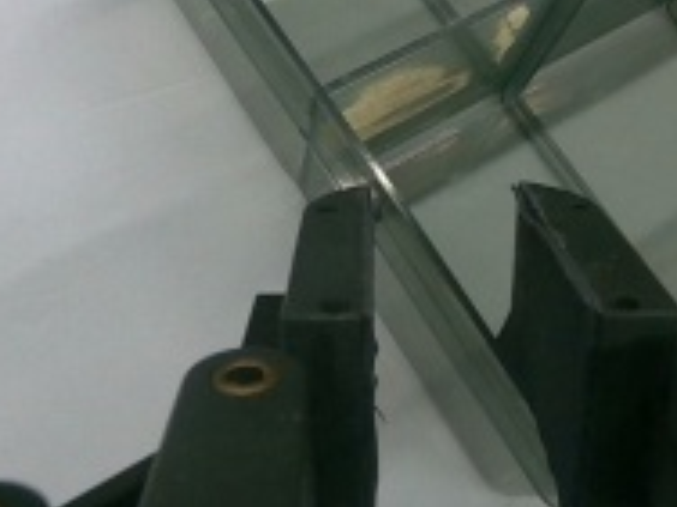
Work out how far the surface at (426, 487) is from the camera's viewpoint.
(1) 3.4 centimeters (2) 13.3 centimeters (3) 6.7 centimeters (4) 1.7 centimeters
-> 2
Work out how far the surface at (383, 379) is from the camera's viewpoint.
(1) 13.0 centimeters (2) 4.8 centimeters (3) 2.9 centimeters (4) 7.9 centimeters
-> 1
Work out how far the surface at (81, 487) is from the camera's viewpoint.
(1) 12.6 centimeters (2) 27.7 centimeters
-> 1
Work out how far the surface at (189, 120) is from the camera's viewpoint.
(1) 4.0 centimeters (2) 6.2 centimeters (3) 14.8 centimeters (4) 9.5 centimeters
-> 3
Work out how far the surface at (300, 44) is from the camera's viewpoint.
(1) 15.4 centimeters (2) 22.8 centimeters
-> 1
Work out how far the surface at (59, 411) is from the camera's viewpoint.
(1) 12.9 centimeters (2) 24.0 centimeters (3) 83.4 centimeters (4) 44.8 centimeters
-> 1
